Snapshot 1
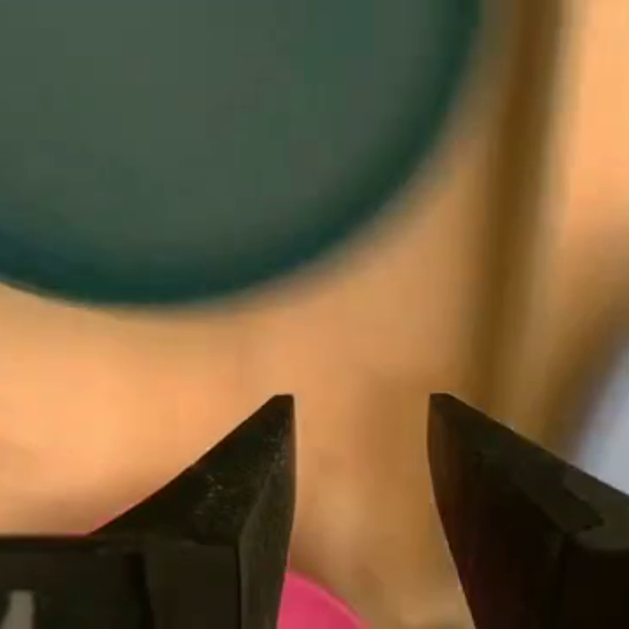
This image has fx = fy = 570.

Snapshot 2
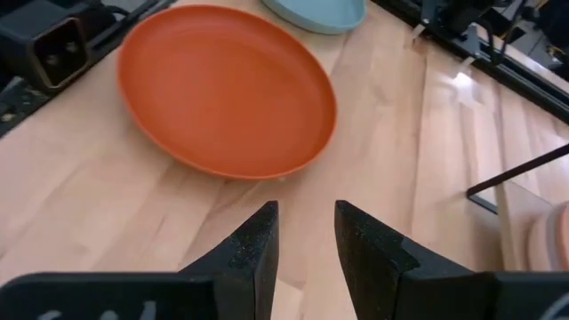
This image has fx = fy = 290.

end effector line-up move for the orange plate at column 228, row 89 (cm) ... left: 6.3; up: 2.4
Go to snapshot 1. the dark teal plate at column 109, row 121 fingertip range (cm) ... 12.2
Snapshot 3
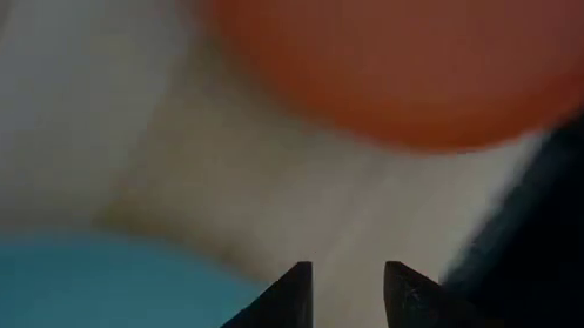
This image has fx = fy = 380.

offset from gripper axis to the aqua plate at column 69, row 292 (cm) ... left: 10.0; down: 1.7
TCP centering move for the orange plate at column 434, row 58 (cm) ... right: 3.2; up: 6.2
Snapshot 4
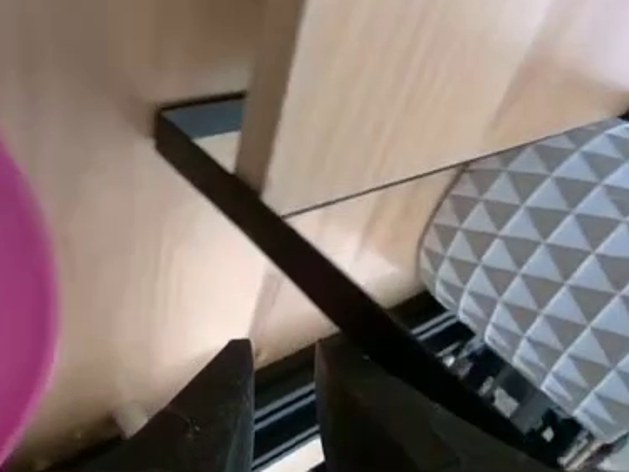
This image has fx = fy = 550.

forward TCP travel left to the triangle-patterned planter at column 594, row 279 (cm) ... 12.2
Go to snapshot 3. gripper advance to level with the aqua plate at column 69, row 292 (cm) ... 2.1
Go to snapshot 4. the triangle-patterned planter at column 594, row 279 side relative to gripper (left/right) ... right
